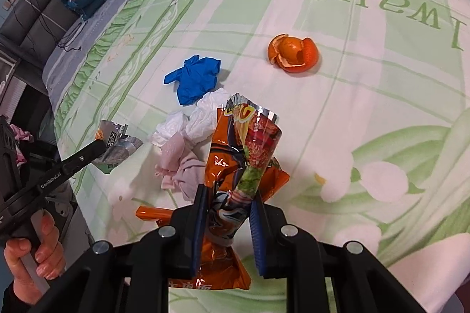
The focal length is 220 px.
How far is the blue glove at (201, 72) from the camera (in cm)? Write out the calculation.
Actual size ≈ 7.9 cm
Opposite edges: (176, 92), (219, 59)
Apparent size = sqrt((219 - 176)^2 + (92 - 59)^2) = 54 px
Depth = focal length * actual size / apparent size = 220 * 7.9 / 54 = 32.2 cm
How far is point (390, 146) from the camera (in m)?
0.18
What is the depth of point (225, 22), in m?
0.37
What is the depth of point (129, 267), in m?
0.06
